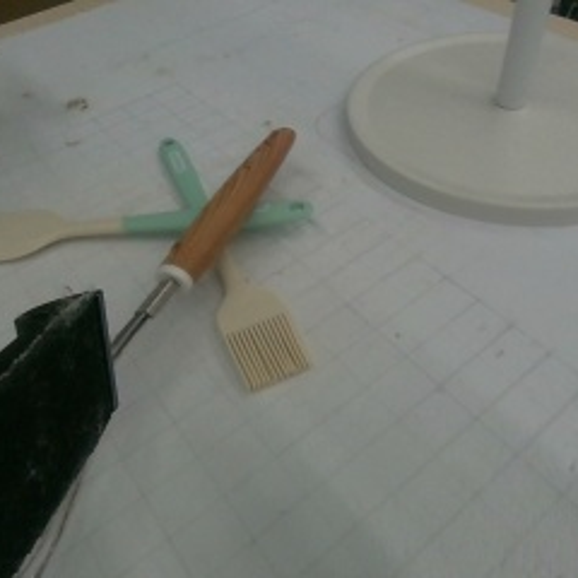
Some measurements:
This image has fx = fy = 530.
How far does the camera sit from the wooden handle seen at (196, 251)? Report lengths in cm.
23.4 cm.
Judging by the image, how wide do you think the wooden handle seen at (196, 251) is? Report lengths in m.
0.019 m.
